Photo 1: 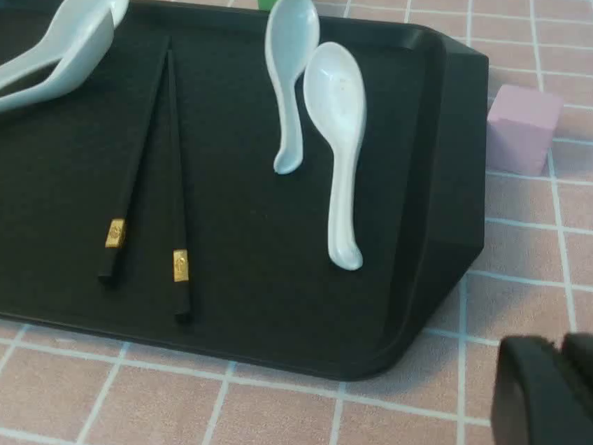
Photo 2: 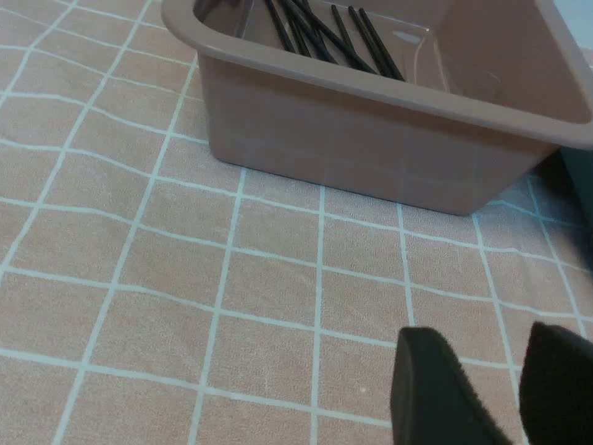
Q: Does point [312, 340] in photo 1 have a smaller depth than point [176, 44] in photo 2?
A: Yes.
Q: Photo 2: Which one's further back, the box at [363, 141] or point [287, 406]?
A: The box at [363, 141].
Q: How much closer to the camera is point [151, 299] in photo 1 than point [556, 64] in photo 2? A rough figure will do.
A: 5 centimeters.
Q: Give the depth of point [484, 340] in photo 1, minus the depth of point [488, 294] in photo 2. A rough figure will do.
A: -5 centimeters.
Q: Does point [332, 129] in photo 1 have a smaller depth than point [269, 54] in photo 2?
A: No.
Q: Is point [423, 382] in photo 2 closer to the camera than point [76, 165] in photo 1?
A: Yes.
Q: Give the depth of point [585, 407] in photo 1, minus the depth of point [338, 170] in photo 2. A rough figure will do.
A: -25 centimeters.
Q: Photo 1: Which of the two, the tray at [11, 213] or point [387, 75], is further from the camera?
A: Point [387, 75].
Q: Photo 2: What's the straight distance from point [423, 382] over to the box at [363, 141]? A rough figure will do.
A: Roughly 23 centimeters.
